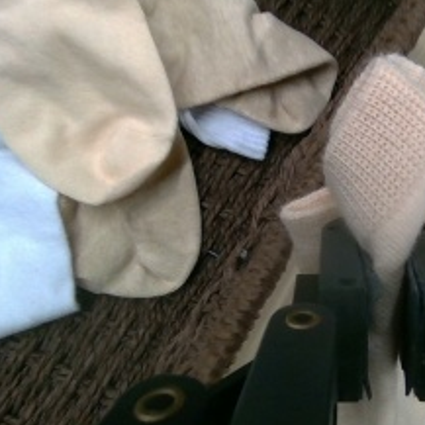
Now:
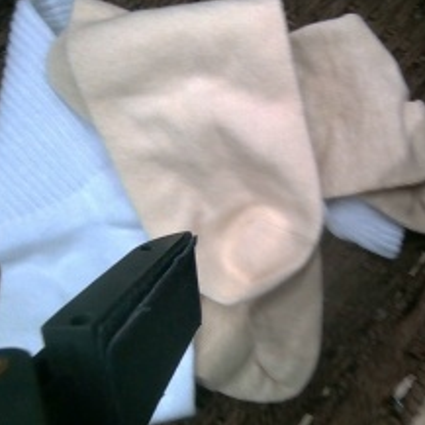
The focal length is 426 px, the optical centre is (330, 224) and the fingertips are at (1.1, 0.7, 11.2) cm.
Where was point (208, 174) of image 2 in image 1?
[62, 86]
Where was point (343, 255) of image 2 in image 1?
[217, 163]
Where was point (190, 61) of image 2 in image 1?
out of view
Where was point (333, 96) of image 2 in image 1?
[186, 15]
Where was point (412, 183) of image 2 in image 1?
[264, 82]
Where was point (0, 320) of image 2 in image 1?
out of view
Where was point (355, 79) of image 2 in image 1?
out of view
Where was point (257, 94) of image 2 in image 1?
[97, 4]
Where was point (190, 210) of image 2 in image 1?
[52, 124]
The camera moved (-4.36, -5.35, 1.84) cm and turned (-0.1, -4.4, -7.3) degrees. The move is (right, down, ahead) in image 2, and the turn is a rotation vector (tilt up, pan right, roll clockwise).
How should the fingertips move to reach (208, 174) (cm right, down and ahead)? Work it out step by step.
Same point in image 1: (62, 86)
Lens distortion: small
Without the rotation = (62, 86) rotated by (0.1, 4.4, 7.3) degrees = (124, 61)
Disparity in y = 61 - 174 = -113 px
Pixels from centre = 61 - 224 = -163 px
Depth = (focal length × move down - pixels from centre × move ahead) / disparity = (426 × (-5.35) - (-163) × 1.84) / (-113) = (-2279.1 - (-299.92)) / (-113) = -1979.18 / (-113) = 17.5 cm
Right of the camera = (x - centre x) × depth / focal length = (208 - 330) × 17.5 / 426 = -5.0 cm
Down from the camera = (y - centre y) × depth / focal length = (174 - 224) × 17.5 / 426 = -2.1 cm
From the fingertips = (right, down, depth) - fingertips = (-5.0, -2.1, 17.5) - (1.1, 0.7, 11.2) = (-6.1, -2.8, 6.3) cm
Between the fingers? no
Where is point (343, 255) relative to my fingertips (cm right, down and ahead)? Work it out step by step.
Same point in image 1: (217, 163)
Lens distortion: small
Without the rotation = (217, 163) rotated by (0.1, 4.4, 7.3) degrees = (260, 152)
Disparity in y = 152 - 255 = -103 px
Pixels from centre = 152 - 224 = -72 px
Depth = (focal length × move down - pixels from centre × move ahead) / disparity = (426 × (-5.35) - (-72) × 1.84) / (-103) = (-2279.1 - (-132.48)) / (-103) = -2146.62 / (-103) = 20.8 cm
Right of the camera = (x - centre x) × depth / focal length = (343 - 330) × 20.8 / 426 = 0.6 cm
Down from the camera = (y - centre y) × depth / focal length = (255 - 224) × 20.8 / 426 = 1.5 cm
From the fingertips = (right, down, depth) - fingertips = (0.6, 1.5, 20.8) - (1.1, 0.7, 11.2) = (-0.5, 0.8, 9.6) cm
Between the fingers? no
